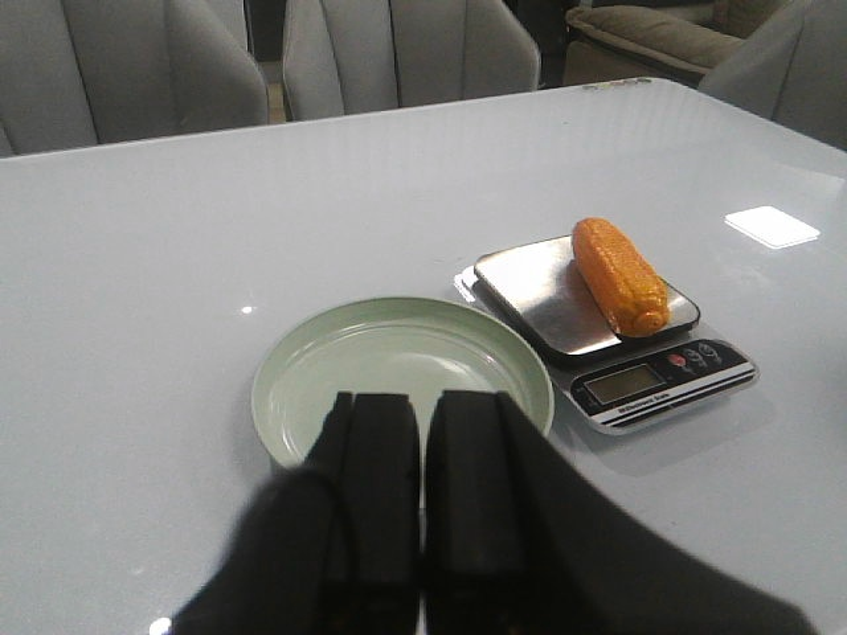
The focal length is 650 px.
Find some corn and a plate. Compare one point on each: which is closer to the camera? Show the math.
Corn: at (627, 290), depth ≈ 45.0 cm
Plate: at (416, 347), depth ≈ 49.6 cm
Compare the depths: 45.0 < 49.6
Answer: corn
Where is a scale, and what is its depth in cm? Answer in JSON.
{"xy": [625, 382], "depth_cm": 44.7}
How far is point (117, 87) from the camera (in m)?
1.023
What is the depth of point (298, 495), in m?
0.082
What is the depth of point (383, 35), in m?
1.192
